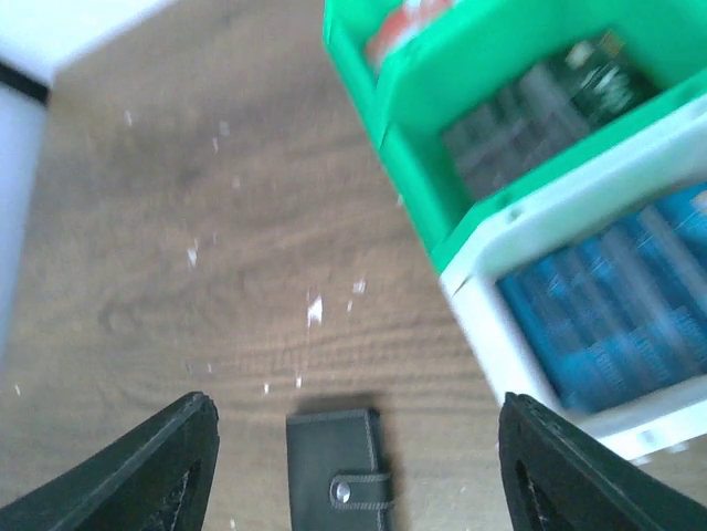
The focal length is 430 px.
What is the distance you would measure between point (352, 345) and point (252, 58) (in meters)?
0.332

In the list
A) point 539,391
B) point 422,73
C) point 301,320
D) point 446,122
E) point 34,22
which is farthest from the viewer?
point 34,22

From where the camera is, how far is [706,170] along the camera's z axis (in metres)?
0.229

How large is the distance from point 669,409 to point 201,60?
543 mm

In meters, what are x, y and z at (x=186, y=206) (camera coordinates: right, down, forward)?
(-0.176, -0.063, 0.459)

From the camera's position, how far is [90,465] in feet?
0.204

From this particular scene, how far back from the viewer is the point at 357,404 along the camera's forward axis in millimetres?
317

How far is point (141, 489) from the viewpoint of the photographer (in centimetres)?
6.8

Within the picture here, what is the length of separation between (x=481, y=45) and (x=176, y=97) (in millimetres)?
386

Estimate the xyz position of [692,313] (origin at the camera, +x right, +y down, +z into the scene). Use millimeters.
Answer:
(175, 25, 219)

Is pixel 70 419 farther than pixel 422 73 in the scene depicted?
Yes

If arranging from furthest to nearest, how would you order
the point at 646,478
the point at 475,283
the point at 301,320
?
the point at 301,320 → the point at 475,283 → the point at 646,478

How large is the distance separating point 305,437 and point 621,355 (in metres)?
0.210

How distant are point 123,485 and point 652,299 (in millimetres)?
256

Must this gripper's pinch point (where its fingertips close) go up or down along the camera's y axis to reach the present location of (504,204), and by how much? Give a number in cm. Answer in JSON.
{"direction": "up", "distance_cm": 6.6}

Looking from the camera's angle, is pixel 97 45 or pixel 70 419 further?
pixel 97 45

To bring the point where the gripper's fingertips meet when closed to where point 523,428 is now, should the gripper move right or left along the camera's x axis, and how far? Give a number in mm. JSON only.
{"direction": "right", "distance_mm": 34}

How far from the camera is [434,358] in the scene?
298 millimetres

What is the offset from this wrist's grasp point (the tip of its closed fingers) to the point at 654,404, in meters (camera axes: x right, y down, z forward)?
(0.133, 0.027, 0.094)

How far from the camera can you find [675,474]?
0.225 meters

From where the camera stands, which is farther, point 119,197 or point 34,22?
point 34,22

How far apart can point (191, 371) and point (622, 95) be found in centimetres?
40.1

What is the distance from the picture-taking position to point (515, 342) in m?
0.239

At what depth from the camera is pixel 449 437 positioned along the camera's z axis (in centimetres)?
28.2

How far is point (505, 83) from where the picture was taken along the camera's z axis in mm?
298

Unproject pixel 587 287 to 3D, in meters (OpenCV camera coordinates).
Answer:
(0.134, 0.012, 0.244)

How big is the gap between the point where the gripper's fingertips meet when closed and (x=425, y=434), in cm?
21.5
